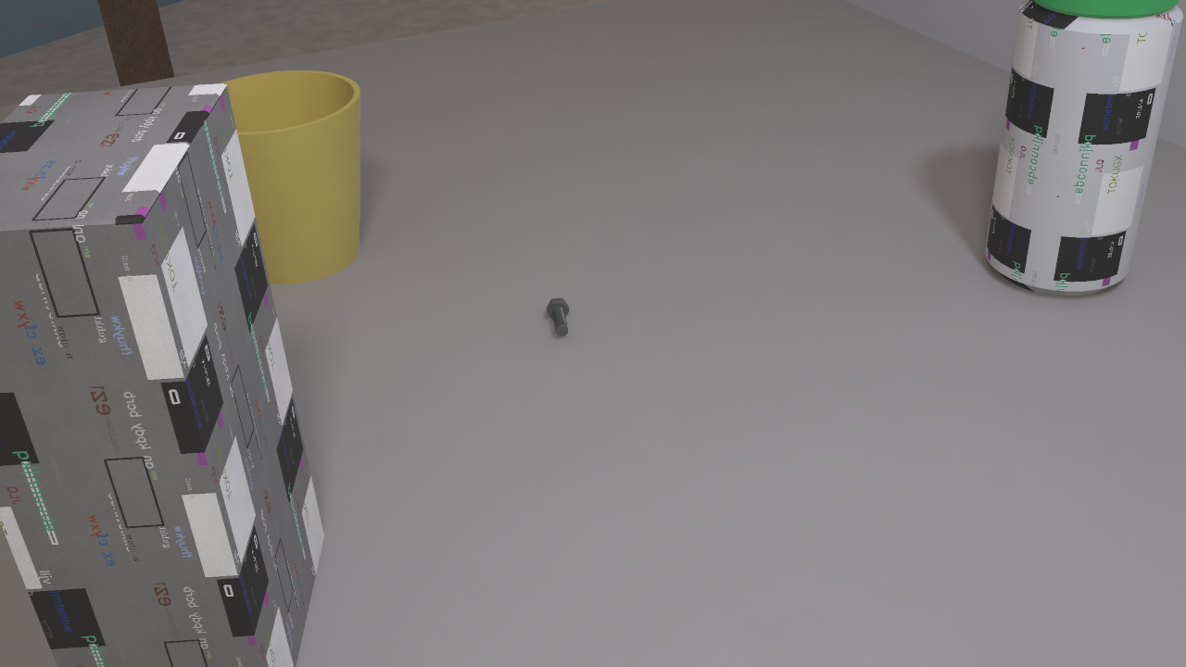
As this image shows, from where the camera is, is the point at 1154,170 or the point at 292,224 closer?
the point at 292,224

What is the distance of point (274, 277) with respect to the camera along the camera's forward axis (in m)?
0.616

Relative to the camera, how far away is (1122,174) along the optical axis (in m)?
0.534

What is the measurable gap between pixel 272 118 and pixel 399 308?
138 mm

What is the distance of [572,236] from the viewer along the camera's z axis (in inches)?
25.56

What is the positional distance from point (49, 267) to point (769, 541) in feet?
0.859

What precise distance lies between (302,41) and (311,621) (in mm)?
3671

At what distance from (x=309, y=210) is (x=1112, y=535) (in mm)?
390

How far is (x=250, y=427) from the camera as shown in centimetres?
35.7

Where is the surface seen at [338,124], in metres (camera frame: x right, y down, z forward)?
(-0.124, -0.102, 0.582)

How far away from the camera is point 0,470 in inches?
12.28

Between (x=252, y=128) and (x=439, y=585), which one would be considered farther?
(x=252, y=128)

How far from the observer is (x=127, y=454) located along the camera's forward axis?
311mm

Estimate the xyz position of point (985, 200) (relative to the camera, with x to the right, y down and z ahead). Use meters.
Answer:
(0.217, -0.074, 0.663)

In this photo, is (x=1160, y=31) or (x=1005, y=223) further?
(x=1005, y=223)

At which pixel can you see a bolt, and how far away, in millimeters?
[559, 315], 564 millimeters

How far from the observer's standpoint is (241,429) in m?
0.347

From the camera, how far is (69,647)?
0.346 m
